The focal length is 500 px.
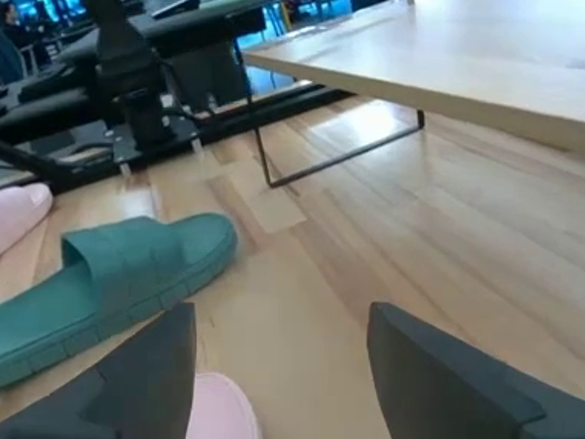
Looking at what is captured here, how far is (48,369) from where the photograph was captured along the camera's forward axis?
0.35 m

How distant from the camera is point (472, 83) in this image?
0.841 ft

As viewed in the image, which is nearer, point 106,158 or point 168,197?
point 168,197

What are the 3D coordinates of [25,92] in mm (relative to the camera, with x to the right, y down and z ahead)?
(-573, -272, 1018)

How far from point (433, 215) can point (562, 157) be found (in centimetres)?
14.0

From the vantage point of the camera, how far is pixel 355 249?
410mm

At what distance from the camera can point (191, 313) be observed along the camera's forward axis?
0.322 ft

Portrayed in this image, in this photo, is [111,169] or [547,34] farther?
[111,169]

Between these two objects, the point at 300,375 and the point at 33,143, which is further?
the point at 33,143

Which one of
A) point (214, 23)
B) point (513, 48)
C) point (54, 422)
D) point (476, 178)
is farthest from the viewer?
point (214, 23)

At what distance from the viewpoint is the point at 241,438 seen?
23.9 centimetres

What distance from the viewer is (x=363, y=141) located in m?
0.60

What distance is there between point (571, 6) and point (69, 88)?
950mm

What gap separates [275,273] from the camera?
0.40 m

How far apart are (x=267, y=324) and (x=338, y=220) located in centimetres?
14.2

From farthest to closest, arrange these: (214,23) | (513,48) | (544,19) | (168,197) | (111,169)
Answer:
1. (214,23)
2. (111,169)
3. (168,197)
4. (544,19)
5. (513,48)

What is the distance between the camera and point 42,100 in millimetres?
999

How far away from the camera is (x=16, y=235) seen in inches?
22.34

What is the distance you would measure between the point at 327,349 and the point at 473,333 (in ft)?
0.29

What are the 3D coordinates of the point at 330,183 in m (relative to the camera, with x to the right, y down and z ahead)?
(0.038, -0.037, 0.524)

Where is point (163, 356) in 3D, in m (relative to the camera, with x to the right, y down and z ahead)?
(-0.020, 0.021, 0.075)

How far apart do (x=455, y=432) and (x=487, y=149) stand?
0.49 m

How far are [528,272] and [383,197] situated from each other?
0.16 m
